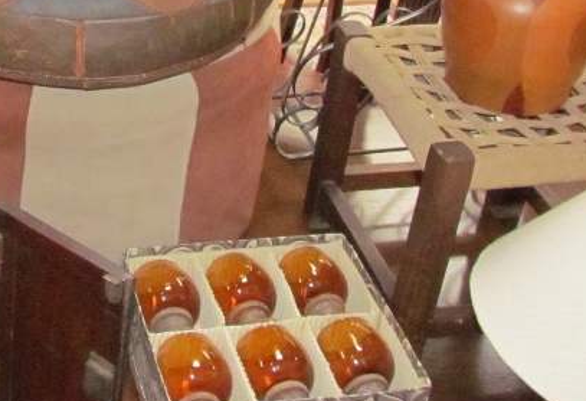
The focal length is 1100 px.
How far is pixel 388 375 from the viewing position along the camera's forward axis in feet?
2.78

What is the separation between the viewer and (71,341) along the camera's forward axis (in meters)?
0.70

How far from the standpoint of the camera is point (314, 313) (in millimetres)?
905

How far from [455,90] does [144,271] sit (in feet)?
1.02

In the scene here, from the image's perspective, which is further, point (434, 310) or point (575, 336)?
point (434, 310)

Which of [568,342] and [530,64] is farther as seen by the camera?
[530,64]

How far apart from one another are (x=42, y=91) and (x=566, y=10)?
43cm

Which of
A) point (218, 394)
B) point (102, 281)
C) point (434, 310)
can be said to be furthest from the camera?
point (434, 310)

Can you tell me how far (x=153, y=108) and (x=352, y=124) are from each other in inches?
8.5

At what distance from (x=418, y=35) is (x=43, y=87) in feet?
1.19

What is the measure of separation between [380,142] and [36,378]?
0.60m

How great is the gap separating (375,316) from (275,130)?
0.40 m

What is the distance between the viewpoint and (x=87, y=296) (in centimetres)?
67

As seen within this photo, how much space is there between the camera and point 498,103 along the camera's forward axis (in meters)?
0.94

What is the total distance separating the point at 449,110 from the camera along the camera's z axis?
0.95 meters

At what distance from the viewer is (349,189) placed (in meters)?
1.12

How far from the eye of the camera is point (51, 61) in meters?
0.89

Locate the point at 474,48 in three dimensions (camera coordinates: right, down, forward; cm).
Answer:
(15, -13, 93)

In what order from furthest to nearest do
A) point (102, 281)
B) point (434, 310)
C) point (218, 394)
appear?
1. point (434, 310)
2. point (218, 394)
3. point (102, 281)

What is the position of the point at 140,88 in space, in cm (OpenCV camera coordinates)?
(-13, -10, 93)

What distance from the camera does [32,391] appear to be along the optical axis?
2.47 feet

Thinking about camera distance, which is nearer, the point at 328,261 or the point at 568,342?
the point at 568,342

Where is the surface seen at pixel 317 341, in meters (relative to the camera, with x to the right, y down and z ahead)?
(0.02, 0.11, 0.85)
